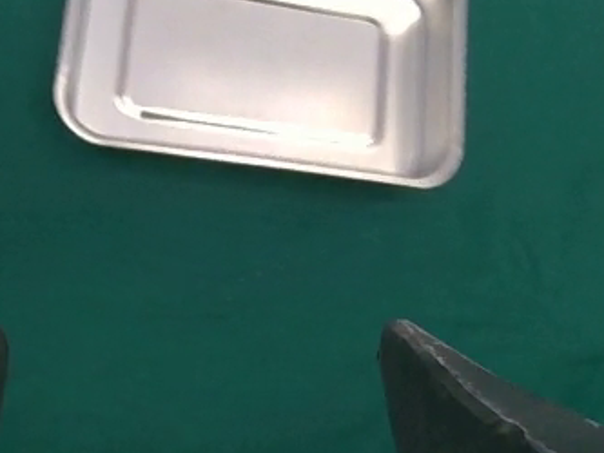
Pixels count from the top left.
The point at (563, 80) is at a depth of 520mm.
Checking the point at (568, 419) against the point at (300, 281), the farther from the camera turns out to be the point at (300, 281).
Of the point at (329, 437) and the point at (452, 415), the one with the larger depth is the point at (329, 437).
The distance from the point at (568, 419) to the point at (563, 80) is 468mm.
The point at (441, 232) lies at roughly 473mm from the camera.
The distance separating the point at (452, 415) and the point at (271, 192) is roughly 345mm.
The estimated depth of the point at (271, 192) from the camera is 444mm.
